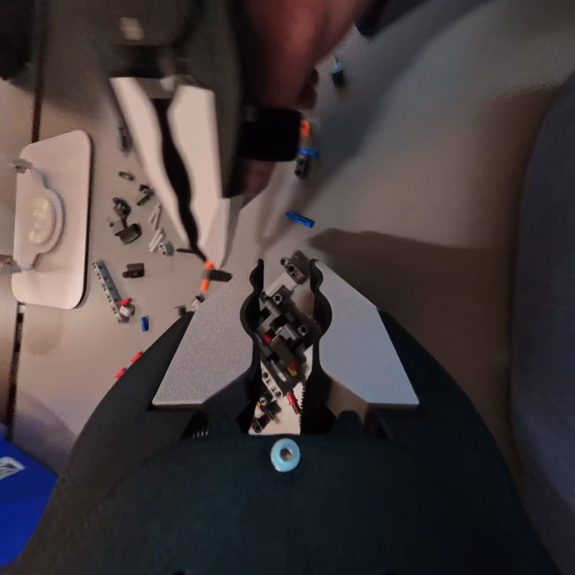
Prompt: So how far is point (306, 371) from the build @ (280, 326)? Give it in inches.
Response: Roughly 1.7 inches in a straight line.

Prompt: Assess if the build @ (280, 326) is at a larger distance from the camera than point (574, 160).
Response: yes

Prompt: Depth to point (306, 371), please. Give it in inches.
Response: Its depth is about 7.6 inches.

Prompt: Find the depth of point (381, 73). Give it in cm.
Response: Its depth is about 17.5 centimeters.

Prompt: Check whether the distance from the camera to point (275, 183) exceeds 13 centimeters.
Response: yes

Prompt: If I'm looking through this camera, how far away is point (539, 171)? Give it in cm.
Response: I'd say 13.2 centimeters.

